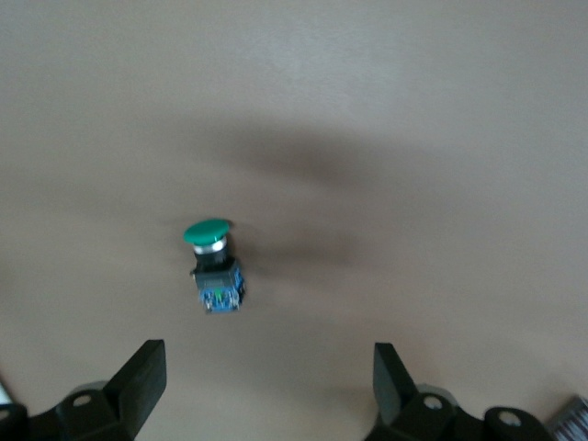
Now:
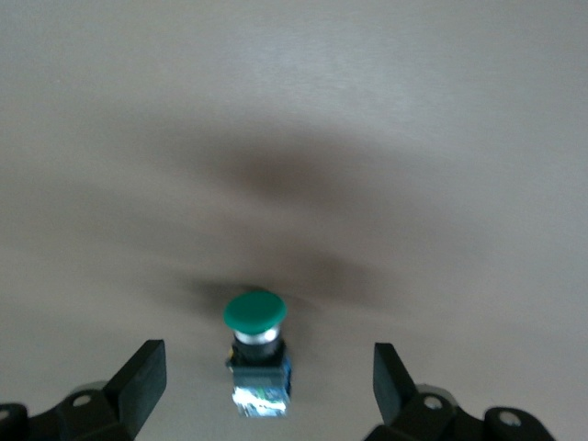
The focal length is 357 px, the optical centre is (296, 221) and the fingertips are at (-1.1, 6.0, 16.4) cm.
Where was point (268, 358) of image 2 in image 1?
[219, 265]
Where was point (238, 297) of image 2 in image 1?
[199, 223]
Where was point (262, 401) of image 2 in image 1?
[219, 299]
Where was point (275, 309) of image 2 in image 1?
[221, 227]
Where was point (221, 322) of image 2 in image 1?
[182, 240]
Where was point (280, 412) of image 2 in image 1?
[235, 308]
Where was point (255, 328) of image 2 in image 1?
[206, 240]
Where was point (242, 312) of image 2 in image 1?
[196, 231]
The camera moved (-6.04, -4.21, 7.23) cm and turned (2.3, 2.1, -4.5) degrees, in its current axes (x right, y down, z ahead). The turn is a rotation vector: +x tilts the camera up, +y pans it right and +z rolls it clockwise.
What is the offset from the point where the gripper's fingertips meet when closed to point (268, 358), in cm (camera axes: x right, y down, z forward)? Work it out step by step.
In image 1: (219, 265)
Lens distortion: small
With the camera's turn undone = (219, 265) rotated by (-2.3, -2.1, 4.5) degrees = (201, 273)
Shift in y = 273 - 358 = -85 px
Pixels from centre = 273 - 221 = 52 px
Depth = (focal length * move down - pixels from centre * move ahead) / shift = (357 * (-4.21) - 52 * 7.23) / (-85) = (-1502.97 - 375.96) / (-85) = -1878.93 / (-85) = 22.1 cm
Right of the camera = (x - centre x) * depth / focal length = (268 - 296) * 22.1 / 357 = -1.7 cm
Down from the camera = (y - centre y) * depth / focal length = (358 - 221) * 22.1 / 357 = 8.5 cm
From the fingertips = (right, down, depth) - fingertips = (-1.7, 8.5, 22.1) - (-1.1, 6.0, 16.4) = (-0.6, 2.5, 5.7) cm
Would the fingertips close on that exact spot? no
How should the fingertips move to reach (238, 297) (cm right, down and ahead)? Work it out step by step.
In image 1: (199, 223)
Lens distortion: small
With the camera's turn undone = (199, 223) rotated by (-2.3, -2.1, 4.5) degrees = (184, 229)
Shift in y = 229 - 297 = -68 px
Pixels from centre = 229 - 221 = 8 px
Depth = (focal length * move down - pixels from centre * move ahead) / shift = (357 * (-4.21) - 8 * 7.23) / (-68) = (-1502.97 - 57.84) / (-68) = -1560.81 / (-68) = 23.0 cm
Right of the camera = (x - centre x) * depth / focal length = (238 - 296) * 23.0 / 357 = -3.7 cm
Down from the camera = (y - centre y) * depth / focal length = (297 - 221) * 23.0 / 357 = 4.9 cm
From the fingertips = (right, down, depth) - fingertips = (-3.7, 4.9, 23.0) - (-1.1, 6.0, 16.4) = (-2.6, -1.1, 6.6) cm
Would the fingertips close on that exact spot? no
